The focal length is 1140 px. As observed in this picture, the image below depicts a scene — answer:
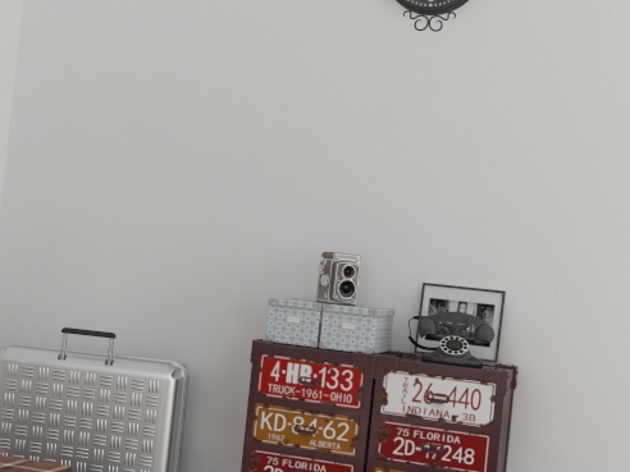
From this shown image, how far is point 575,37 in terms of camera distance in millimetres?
3433

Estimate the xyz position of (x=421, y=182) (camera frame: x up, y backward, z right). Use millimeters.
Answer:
(167, -3539, 333)

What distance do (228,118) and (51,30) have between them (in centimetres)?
74

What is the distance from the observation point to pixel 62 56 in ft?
12.8

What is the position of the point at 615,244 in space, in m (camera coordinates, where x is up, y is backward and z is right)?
(-0.03, -3.37, 0.89)

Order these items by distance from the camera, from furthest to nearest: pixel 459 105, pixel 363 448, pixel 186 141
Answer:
pixel 186 141 → pixel 459 105 → pixel 363 448

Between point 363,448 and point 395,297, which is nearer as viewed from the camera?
point 363,448

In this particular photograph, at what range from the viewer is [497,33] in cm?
350

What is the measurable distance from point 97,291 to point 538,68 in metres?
1.62

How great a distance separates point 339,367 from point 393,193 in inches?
23.9

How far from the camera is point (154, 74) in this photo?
3813 millimetres

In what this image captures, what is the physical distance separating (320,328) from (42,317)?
3.56 ft

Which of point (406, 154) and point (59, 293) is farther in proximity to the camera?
point (59, 293)

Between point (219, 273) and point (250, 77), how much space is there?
2.13 feet

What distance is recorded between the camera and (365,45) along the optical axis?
361cm

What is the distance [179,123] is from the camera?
12.4 feet

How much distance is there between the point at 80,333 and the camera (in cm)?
351

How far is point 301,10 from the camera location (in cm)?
368

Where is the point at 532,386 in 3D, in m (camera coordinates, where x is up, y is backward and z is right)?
(-0.45, -3.41, 0.65)

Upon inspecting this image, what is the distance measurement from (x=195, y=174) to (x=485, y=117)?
38.2 inches

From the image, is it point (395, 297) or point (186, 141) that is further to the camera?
point (186, 141)

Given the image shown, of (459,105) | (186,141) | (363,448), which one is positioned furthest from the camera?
(186,141)

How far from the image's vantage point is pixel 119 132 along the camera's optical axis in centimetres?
384
